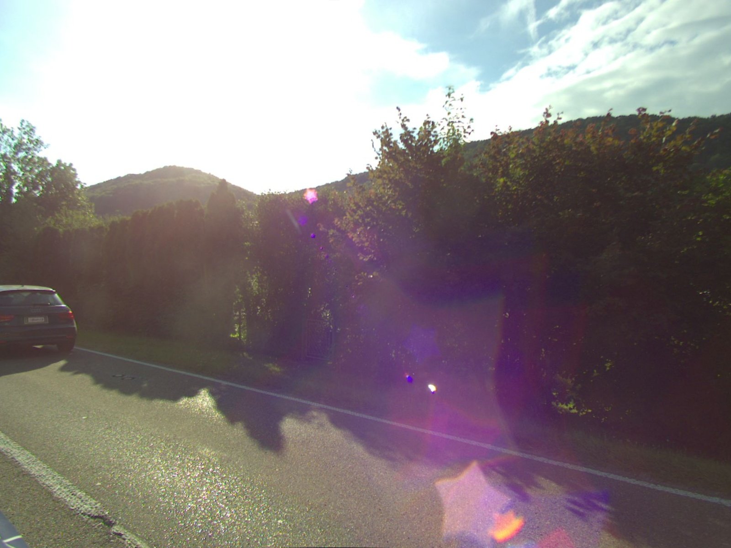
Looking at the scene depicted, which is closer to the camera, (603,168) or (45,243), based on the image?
(603,168)

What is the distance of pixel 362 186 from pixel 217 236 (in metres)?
6.45

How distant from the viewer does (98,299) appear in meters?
17.4

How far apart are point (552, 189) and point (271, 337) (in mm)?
8189

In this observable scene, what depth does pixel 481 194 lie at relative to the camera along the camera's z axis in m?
6.74

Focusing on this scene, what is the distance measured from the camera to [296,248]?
36.3 ft

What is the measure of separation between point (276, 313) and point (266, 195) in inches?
117

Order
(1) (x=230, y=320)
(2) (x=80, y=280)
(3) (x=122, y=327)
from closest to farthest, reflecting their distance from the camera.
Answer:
(1) (x=230, y=320) → (3) (x=122, y=327) → (2) (x=80, y=280)

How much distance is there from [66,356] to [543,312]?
8.83 m

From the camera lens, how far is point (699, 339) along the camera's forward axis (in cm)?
665

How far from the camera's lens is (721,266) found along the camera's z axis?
6308mm

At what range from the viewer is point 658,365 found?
8.15 meters

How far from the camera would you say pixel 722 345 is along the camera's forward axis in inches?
254

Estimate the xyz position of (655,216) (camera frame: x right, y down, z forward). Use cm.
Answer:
(405, -78, 666)

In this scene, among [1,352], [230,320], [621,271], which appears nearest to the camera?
[621,271]

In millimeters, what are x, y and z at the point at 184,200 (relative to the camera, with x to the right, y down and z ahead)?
(-5713, -2258, 14052)

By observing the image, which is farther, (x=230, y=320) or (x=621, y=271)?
(x=230, y=320)

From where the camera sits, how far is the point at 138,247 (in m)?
15.2

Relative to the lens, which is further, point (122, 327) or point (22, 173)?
point (22, 173)

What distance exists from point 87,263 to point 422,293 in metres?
17.0

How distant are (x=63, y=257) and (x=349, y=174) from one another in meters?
19.5

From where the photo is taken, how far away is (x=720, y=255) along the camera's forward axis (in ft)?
19.6

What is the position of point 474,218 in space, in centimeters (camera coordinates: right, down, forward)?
(180, -91, 770)
